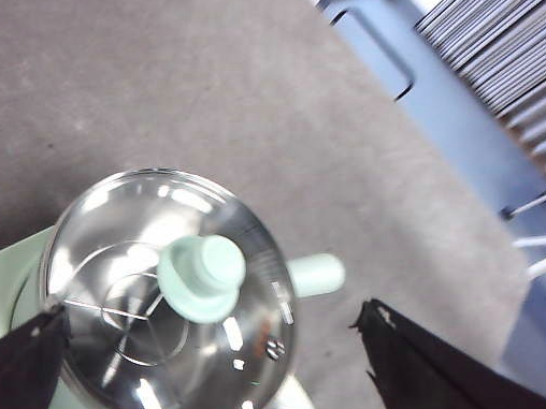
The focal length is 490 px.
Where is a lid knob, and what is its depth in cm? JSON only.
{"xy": [202, 268], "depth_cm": 24.5}
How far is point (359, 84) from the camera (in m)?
0.799
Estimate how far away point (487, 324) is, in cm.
65.5
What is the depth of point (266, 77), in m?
0.677
